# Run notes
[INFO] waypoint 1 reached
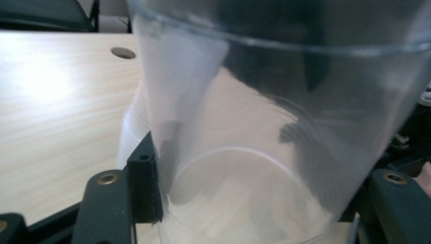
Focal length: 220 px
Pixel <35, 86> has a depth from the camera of 30.0 cm.
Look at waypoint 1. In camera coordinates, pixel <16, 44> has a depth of 35.1 cm.
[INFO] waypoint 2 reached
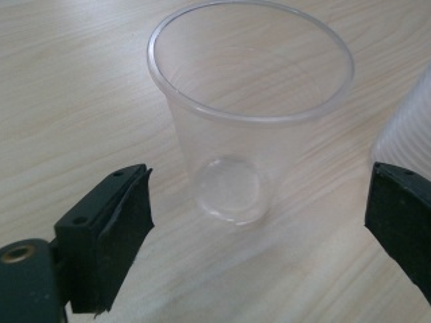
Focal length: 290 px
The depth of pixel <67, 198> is 16.9 cm.
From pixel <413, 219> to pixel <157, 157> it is 14.6 cm.
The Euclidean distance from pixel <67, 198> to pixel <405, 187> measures 16.4 cm.
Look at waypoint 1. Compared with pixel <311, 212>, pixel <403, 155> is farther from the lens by 14.1 cm.
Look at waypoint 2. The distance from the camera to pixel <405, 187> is 7.6 cm.
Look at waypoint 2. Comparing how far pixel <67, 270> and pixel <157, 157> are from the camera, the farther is pixel <157, 157>.
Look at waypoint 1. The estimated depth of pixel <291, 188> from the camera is 6.3 cm.
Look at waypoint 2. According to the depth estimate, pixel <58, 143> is 19.2 cm from the camera.
